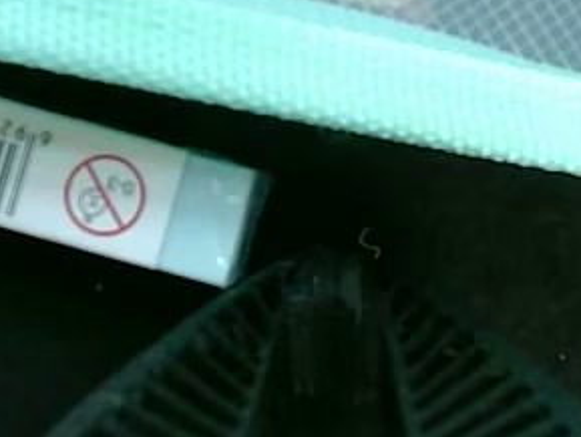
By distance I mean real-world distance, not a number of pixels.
Straight-line distance, the spot at pixel x=218, y=377 to the spot at pixel x=549, y=184?
~5.6 centimetres.

depth of the spot at pixel x=149, y=236
~12.4 centimetres.

Which of these is closer to the viewer: the spot at pixel x=445, y=230 or the spot at pixel x=155, y=361?
The spot at pixel x=155, y=361.

Does the spot at pixel x=511, y=212 appear deeper in the image than the spot at pixel x=218, y=377? Return a boolean.
True

